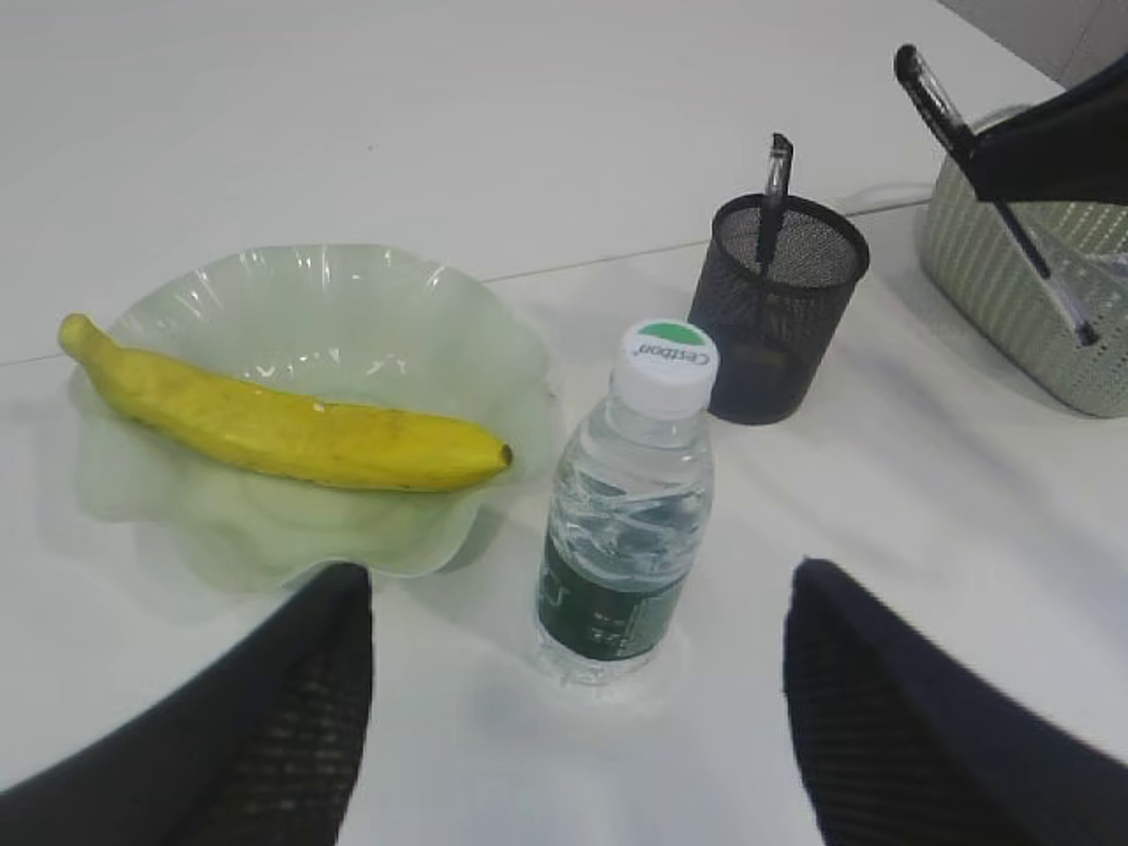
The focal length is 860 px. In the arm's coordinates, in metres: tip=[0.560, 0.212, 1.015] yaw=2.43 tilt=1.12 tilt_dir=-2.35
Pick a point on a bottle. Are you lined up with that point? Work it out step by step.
Bottle: at (630, 527)
Where the gripper would land if lowered vertically: below the image
Offset right in the image ≈ 0.040 m
Offset up in the image ≈ 0.111 m
Image right, in the arm's axes = (cos(yaw), sin(yaw)) = (cos(2.43), sin(2.43)) = (-0.757, 0.653)
Image up, in the arm's axes = (-sin(yaw), cos(yaw)) = (-0.653, -0.757)
Move = offset right × image right + offset up × image up = 0.040 × (-0.757, 0.653) + 0.111 × (-0.653, -0.757) = (-0.103, -0.058) m
Goal = tip + move = (0.560, 0.212) + (-0.103, -0.058) = (0.457, 0.154) m
Length of the move = √((-0.103)² + (-0.058)²) = 0.118 m
Lined up (within 0.02 m)? 0.118 ≥ 0.02, so no
